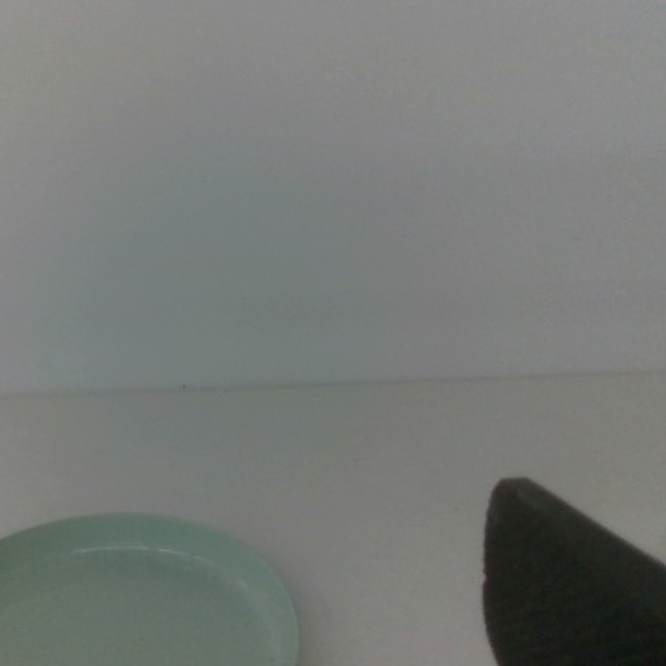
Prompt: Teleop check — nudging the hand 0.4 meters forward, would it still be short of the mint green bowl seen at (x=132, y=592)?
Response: No

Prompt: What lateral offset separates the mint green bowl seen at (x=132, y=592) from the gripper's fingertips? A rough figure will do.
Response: Roughly 0.04 meters to the left.

